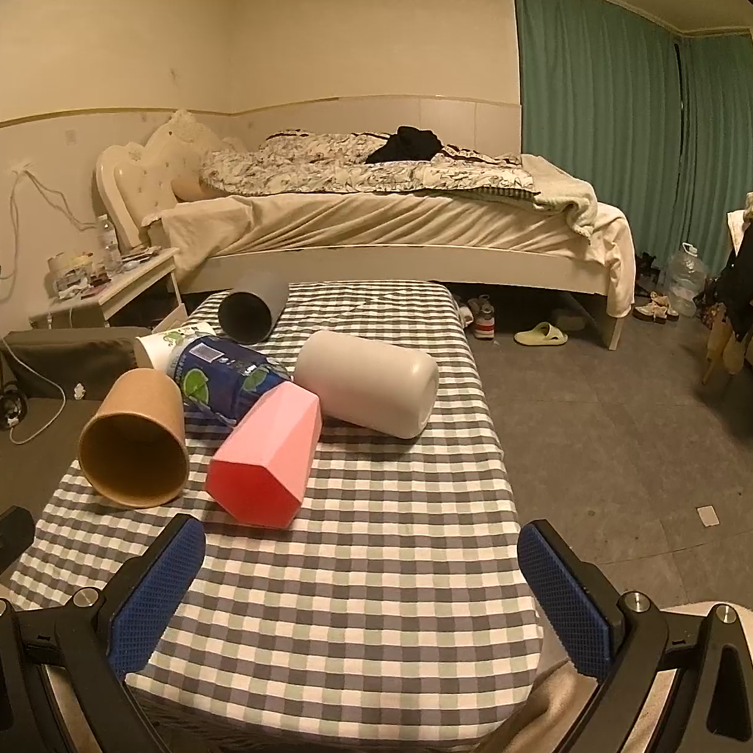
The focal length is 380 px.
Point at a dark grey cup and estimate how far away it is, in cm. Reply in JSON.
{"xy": [251, 309], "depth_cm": 42.9}
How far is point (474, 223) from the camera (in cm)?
113.8
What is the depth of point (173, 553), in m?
0.083
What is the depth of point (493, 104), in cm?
185.1
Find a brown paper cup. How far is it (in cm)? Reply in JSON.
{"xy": [138, 446], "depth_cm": 28.4}
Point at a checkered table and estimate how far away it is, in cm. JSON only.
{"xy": [363, 598], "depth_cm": 19.7}
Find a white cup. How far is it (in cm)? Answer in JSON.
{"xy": [368, 382], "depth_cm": 27.0}
